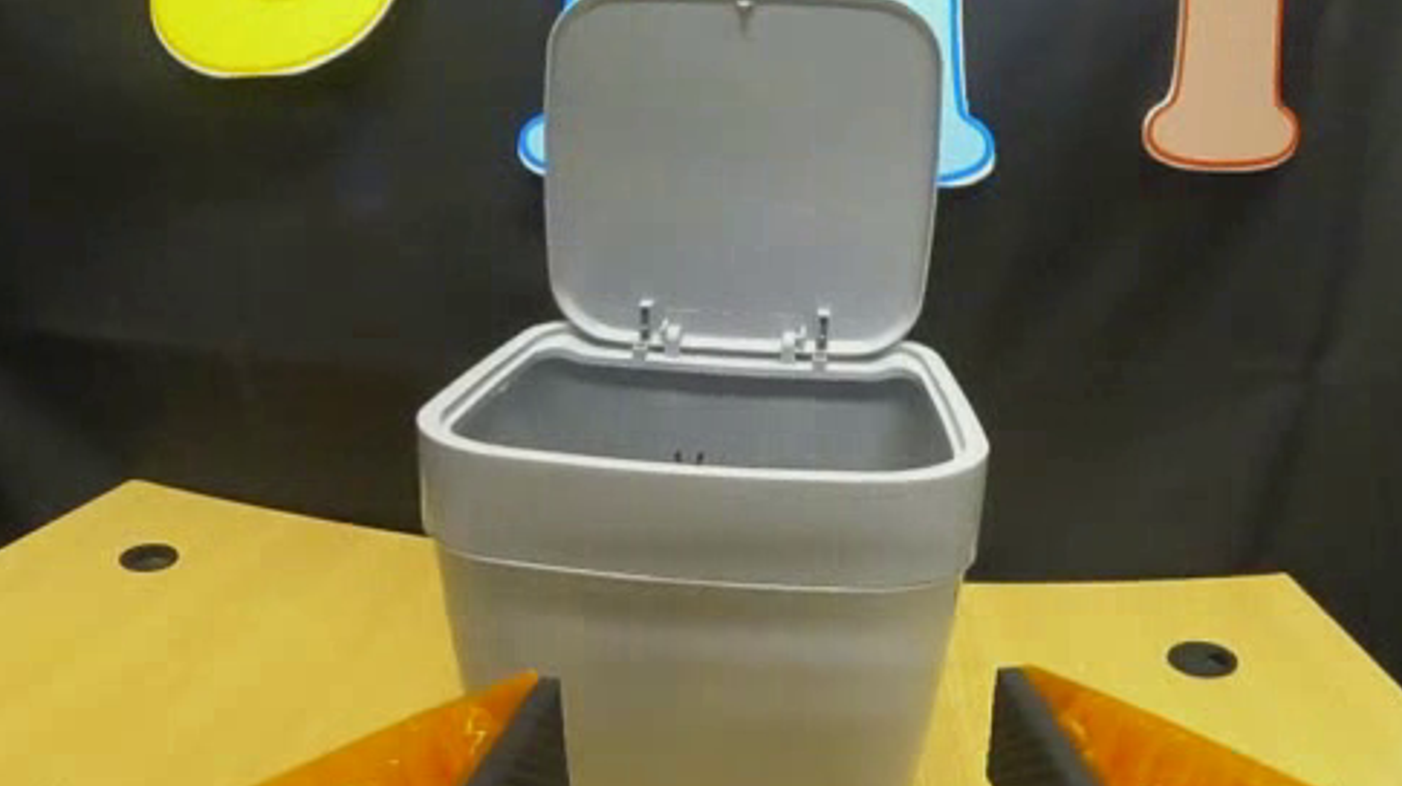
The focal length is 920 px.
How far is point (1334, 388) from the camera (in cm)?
69.6
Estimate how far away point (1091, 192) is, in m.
0.666
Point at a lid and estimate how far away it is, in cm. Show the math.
Pixel: (750, 99)
Opposite edges: (547, 169), (935, 169)
Apparent size = 935 - 547 = 388 px
Physical size ≈ 18.9 cm
Distance from the camera = focal length * physical size / apparent size = 920 * 18.9 / 388 = 44.8 cm
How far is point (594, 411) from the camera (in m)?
0.471
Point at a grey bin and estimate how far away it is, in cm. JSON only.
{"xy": [660, 481], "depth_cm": 26.6}
